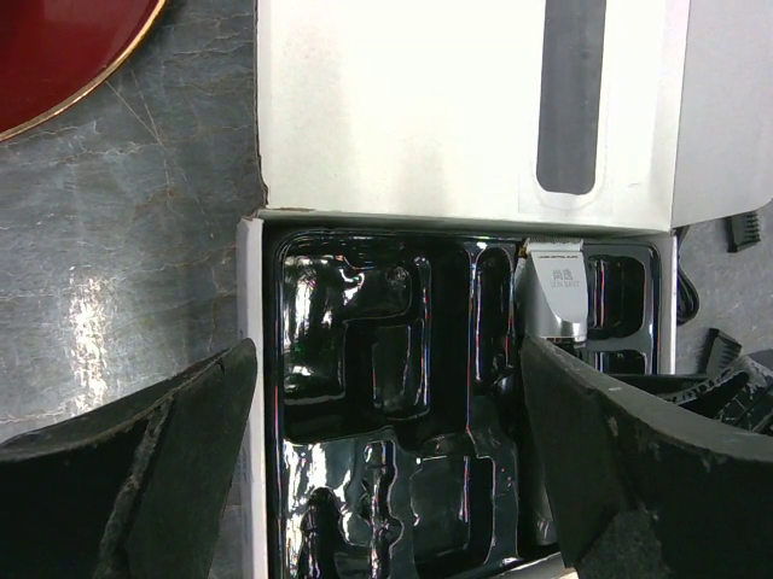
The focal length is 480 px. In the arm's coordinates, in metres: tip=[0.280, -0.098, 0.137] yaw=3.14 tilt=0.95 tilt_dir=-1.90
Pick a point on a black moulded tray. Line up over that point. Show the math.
Black moulded tray: at (393, 340)
Going straight down, the gripper lands at: (323, 332)
Gap right in the image ~ 0.037 m
Gap up in the image ~ -0.006 m
Image right, in the arm's axes = (cos(yaw), sin(yaw)) = (cos(3.14), sin(3.14)) = (-1.000, 0.002)
Image up, in the arm's axes = (-sin(yaw), cos(yaw)) = (-0.002, -1.000)
Move = gap right * image right + gap up * image up = 0.037 * (-1.000, 0.002) + (-0.006) * (-0.002, -1.000) = (-0.037, 0.006) m
New position = tip + move = (0.280, -0.098) + (-0.037, 0.006) = (0.243, -0.092) m
Distance to move = sqrt((-0.037)**2 + 0.006**2) = 0.037 m
Lined up before the move (within 0.02 m)? 0.037 >= 0.02, so no
